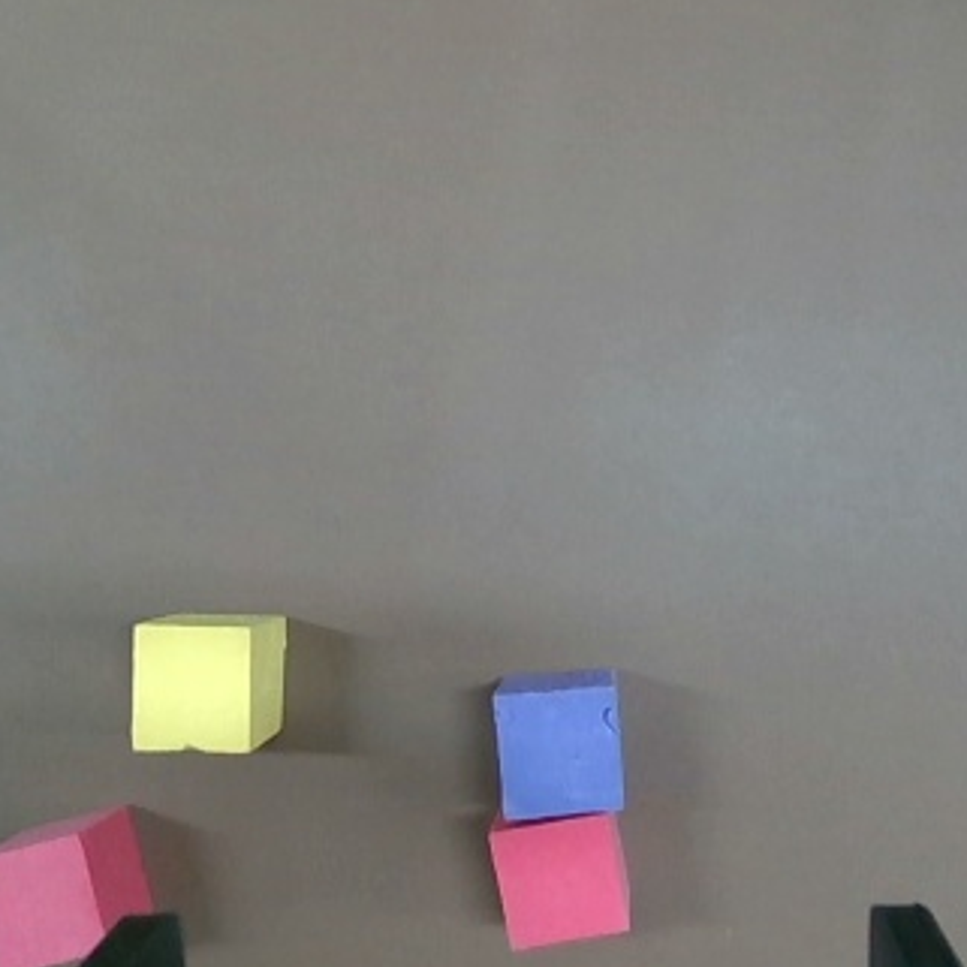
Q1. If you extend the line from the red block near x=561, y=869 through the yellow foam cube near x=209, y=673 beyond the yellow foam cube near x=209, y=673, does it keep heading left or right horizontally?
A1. left

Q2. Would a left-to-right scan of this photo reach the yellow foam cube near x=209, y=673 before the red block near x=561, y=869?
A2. yes

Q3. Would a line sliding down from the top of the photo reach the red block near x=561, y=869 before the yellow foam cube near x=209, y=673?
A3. no

